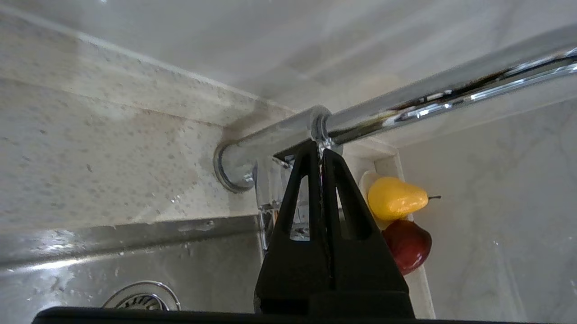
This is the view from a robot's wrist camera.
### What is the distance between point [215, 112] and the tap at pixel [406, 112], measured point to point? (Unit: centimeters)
16.1

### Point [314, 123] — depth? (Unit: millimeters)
229

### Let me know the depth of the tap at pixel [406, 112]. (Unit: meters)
0.194

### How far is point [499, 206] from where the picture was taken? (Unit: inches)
18.3

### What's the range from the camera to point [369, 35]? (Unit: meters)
0.215

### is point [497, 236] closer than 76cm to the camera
Yes

